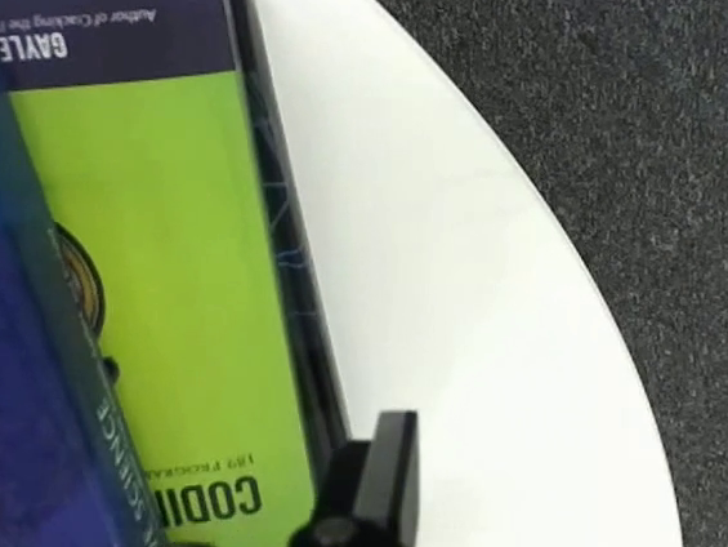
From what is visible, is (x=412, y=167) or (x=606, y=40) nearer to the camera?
(x=412, y=167)

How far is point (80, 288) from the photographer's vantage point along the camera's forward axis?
11.94 inches

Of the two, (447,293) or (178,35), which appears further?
(447,293)

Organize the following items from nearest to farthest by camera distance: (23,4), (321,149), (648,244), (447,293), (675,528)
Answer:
(23,4)
(321,149)
(447,293)
(675,528)
(648,244)

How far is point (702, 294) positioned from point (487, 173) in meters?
0.971

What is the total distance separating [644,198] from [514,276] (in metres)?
0.844

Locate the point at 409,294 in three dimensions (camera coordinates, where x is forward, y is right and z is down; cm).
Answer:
(40.9, 2.2, 1.0)

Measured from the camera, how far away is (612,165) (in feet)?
3.819

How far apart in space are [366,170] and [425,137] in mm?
29

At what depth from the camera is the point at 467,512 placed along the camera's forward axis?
462mm

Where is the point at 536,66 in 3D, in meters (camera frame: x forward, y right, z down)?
(1.108, 0.219, -0.260)

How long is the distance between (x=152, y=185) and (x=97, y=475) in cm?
9.5

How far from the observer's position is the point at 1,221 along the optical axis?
0.853 ft

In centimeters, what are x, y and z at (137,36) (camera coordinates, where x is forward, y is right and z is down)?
(27.7, -6.5, -6.9)

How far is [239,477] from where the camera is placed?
1.110 ft

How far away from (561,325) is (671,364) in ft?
3.131

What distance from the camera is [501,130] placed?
44.82 inches

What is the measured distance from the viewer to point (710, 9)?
1090 mm

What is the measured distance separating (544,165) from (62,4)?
0.948 m

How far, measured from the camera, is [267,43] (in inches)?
14.23

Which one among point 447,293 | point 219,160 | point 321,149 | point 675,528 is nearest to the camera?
point 219,160

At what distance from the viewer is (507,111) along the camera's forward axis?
112.9 centimetres

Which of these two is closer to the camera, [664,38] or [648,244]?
[664,38]
